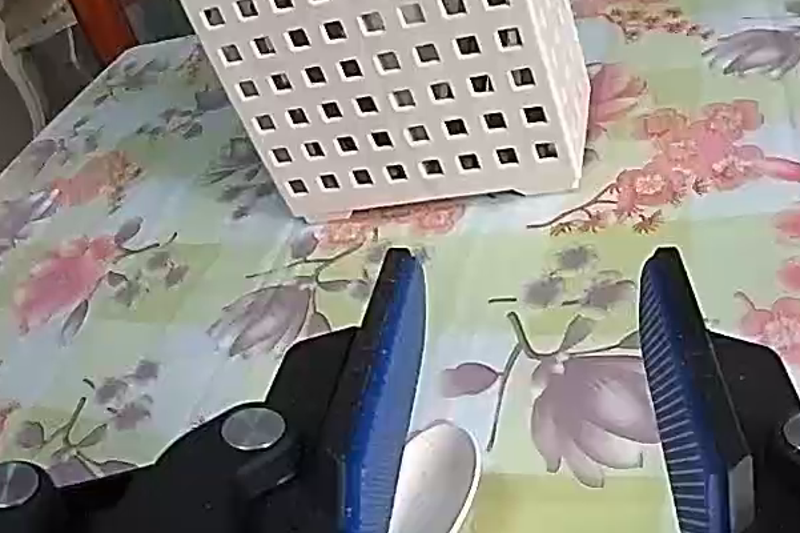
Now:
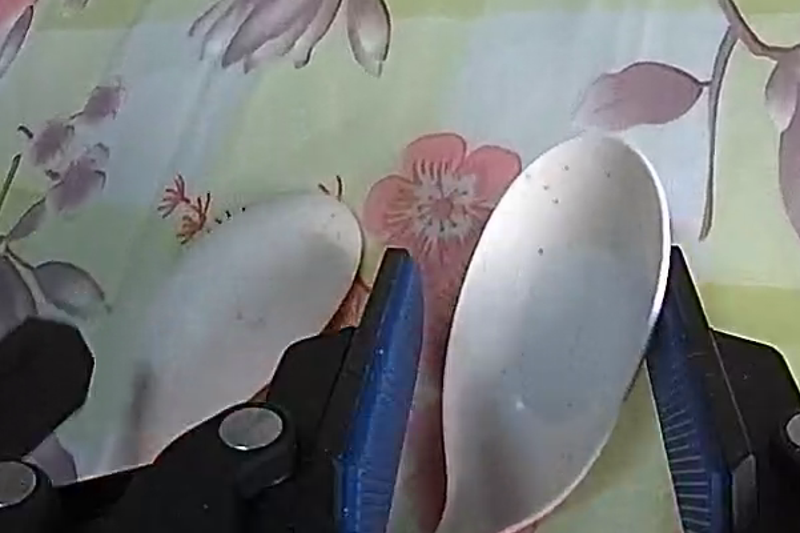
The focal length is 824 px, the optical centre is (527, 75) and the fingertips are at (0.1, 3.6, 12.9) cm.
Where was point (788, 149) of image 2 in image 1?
[538, 407]
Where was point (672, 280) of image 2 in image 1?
[471, 475]
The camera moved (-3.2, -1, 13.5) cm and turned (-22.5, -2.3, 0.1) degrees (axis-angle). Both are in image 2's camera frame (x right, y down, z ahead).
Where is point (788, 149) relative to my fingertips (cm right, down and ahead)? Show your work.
Match in image 1: (538, 407)
Lens distortion: large, but it has little effect on this depth
With the camera's turn undone = (538, 407) rotated by (22.5, 2.3, -0.1) degrees = (570, 67)
Disparity in x = 570 - 788 = -218 px
Pixels from centre = 570 - 527 = 43 px
Depth = (focal length × move right - pixels from centre × move ahead) / disparity = (824 × (-3.2) - 43 × 13.5) / (-218) = (-2636.8 - 580.5) / (-218) = -3217.3 / (-218) = 14.8 cm
Right of the camera ≈ 4.9 cm
Down from the camera ≈ 1.4 cm
From the fingertips = (right, down, depth) - fingertips = (4.9, 1.4, 14.8) - (0.1, 3.6, 12.9) = (4.8, -2.2, 1.9) cm
If I closed now, would that point be between the fingertips? no
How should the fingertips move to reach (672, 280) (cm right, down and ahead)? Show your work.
Match in image 1: (471, 475)
Lens distortion: too large to triangulate
Depth ≈ 11.5 cm
Right of the camera = (x - centre x) × depth / focal length = (672 - 527) × 11.5 / 824 = 2.0 cm
Down from the camera = (y - centre y) × depth / focal length = (280 - 75) × 11.5 / 824 = 2.9 cm
From the fingertips = (right, down, depth) - fingertips = (2.0, 2.9, 11.5) - (0.1, 3.6, 12.9) = (1.9, -0.7, -1.4) cm
If I closed now, would that point be between the fingertips? maybe
